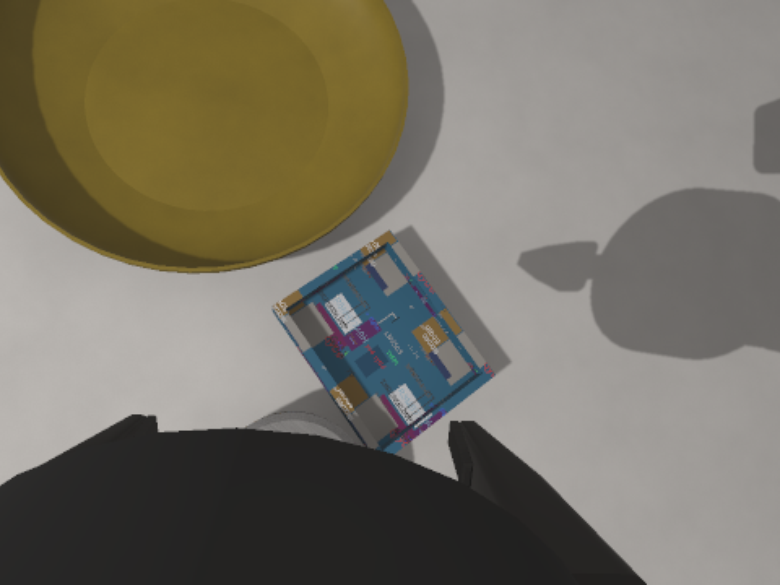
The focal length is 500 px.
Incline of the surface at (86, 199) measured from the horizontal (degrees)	22
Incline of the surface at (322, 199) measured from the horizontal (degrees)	23
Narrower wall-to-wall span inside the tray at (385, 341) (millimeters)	74
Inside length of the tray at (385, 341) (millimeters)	96
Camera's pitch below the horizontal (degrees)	73
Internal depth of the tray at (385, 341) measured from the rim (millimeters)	13
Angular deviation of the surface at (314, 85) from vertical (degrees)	90
